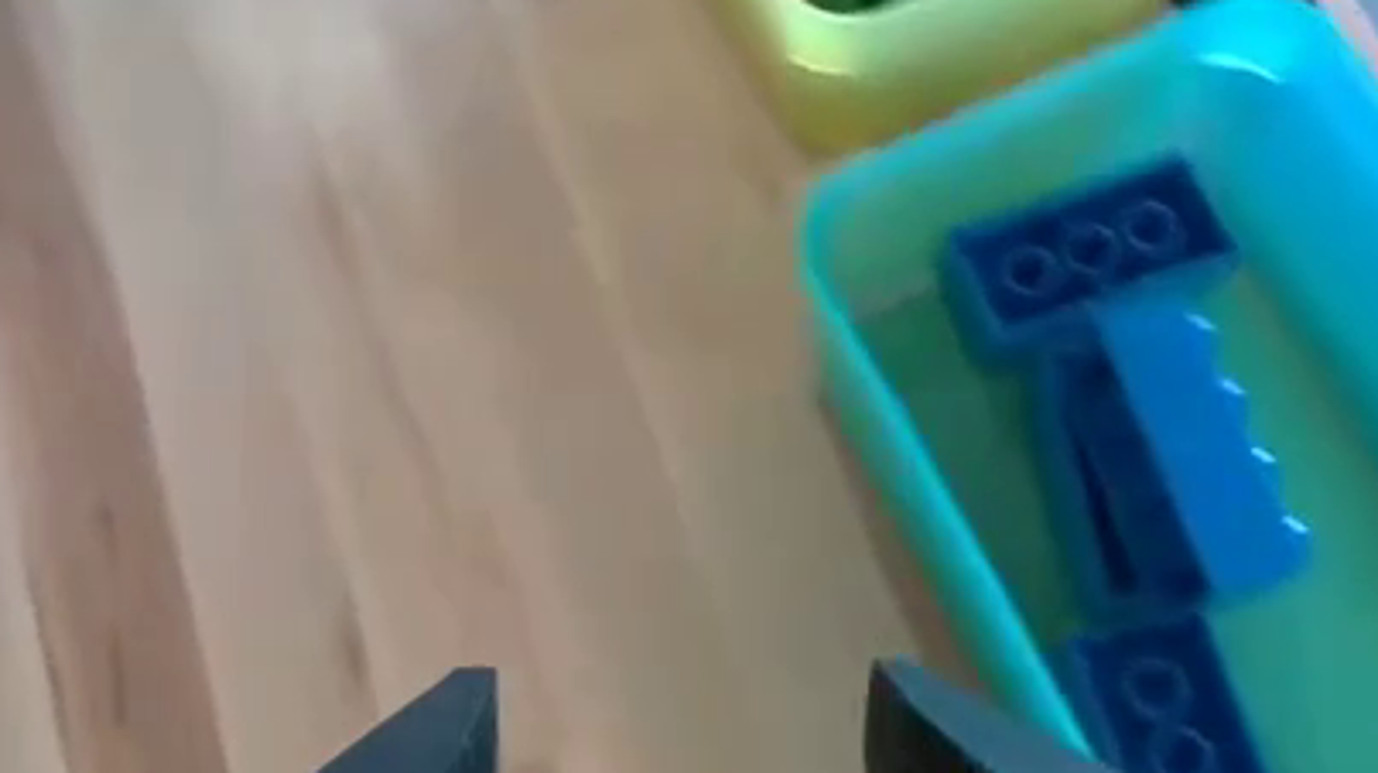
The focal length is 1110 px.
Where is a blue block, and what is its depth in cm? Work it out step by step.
Pixel: (1126, 237)
Endpoints: (952, 304), (1214, 215)
Size in pixels = sqrt((1214 - 952)^2 + (304 - 215)^2) = 277 px
Real size: about 6.7 cm
Depth = focal length * real size / size in pixels = 1110 * 6.7 / 277 = 26.8 cm
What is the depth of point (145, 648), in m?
0.31
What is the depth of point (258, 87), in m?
0.35
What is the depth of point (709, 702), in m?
0.29
